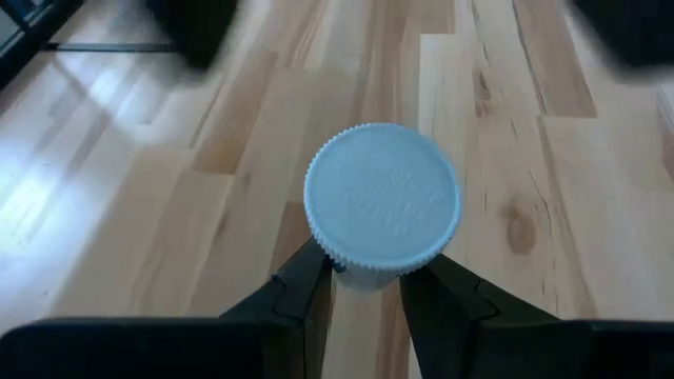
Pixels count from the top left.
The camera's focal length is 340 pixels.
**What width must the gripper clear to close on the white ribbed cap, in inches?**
Something like 1.2 inches.

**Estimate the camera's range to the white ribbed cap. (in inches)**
2.6 inches from the camera.

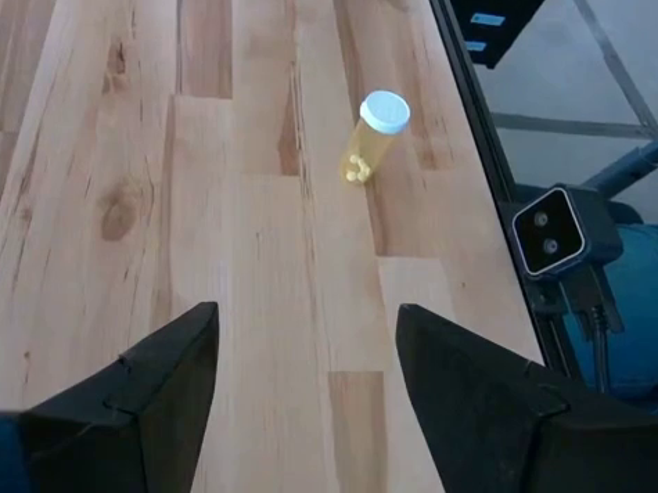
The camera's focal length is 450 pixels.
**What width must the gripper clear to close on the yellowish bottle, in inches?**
Something like 0.9 inches.

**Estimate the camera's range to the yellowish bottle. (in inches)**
9.9 inches from the camera.

